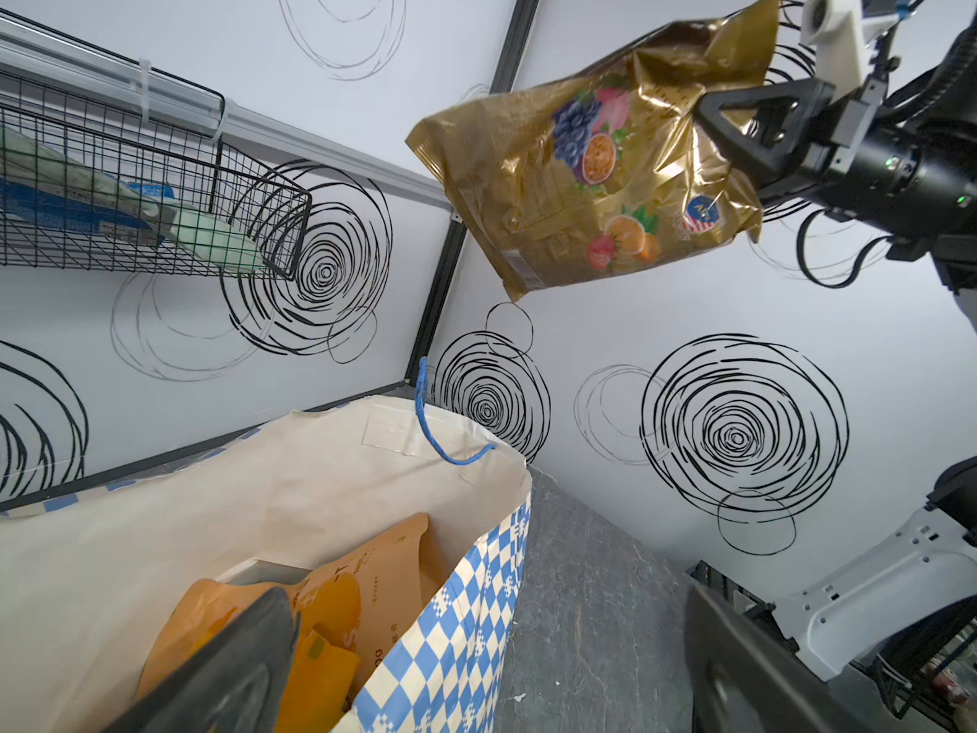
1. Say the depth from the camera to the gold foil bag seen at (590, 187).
13.4 inches.
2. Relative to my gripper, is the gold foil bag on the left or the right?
Right.
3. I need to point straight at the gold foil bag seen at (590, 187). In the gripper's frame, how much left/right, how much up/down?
Right 3.4 inches, up 2.3 inches.
